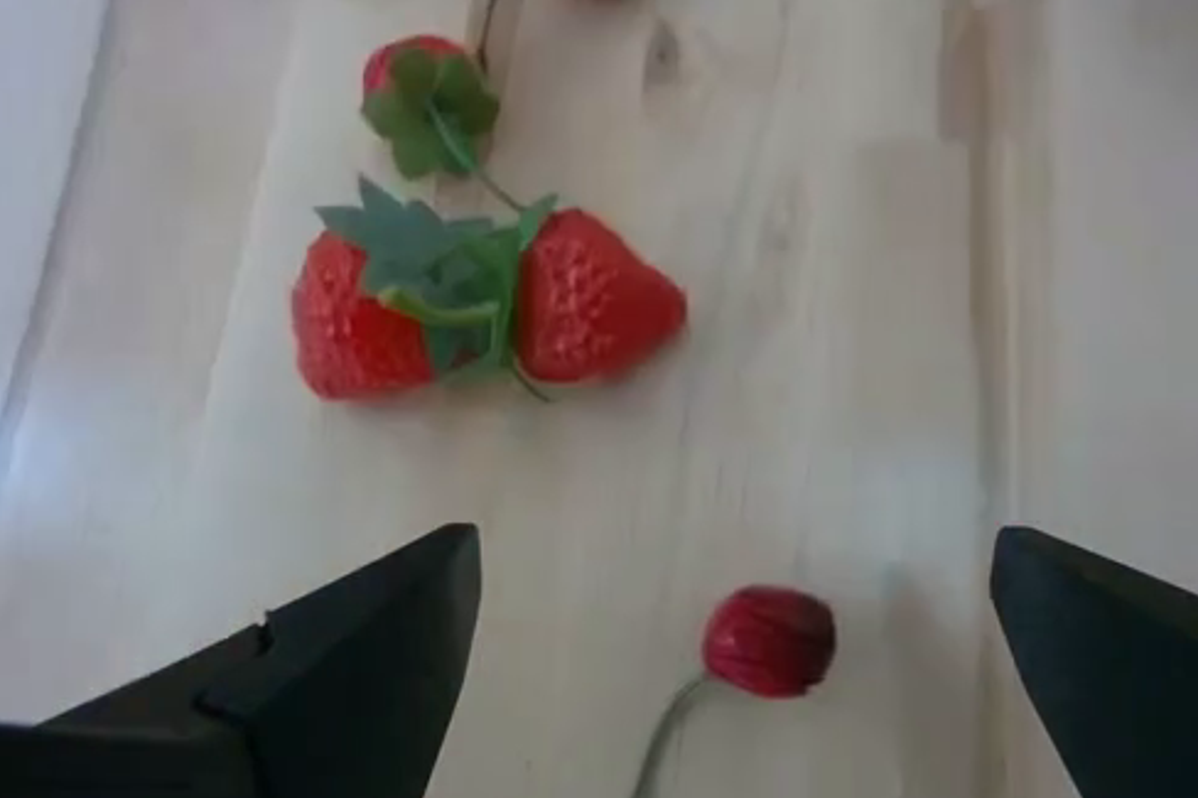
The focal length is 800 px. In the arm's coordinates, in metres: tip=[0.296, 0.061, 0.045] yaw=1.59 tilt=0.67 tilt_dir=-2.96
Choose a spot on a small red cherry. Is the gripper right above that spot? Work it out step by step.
Small red cherry: at (769, 639)
Where the gripper would land: (747, 584)
Offset right in the image ≈ 0.004 m
Offset up in the image ≈ -0.010 m
Image right, in the arm's axes = (cos(yaw), sin(yaw)) = (cos(1.59), sin(1.59)) = (-0.019, 1.000)
Image up, in the arm's axes = (-sin(yaw), cos(yaw)) = (-1.000, -0.019)
Move = offset right * image right + offset up * image up = 0.004 * (-0.019, 1.000) + (-0.010) * (-1.000, -0.019) = (0.010, 0.004) m
Target = tip + move = (0.296, 0.061) + (0.010, 0.004) = (0.306, 0.065) m
Length of the move = sqrt(0.010^2 + 0.004^2) = 0.011 m
Lined up (within 0.02 m)? 0.011 < 0.02, so yes
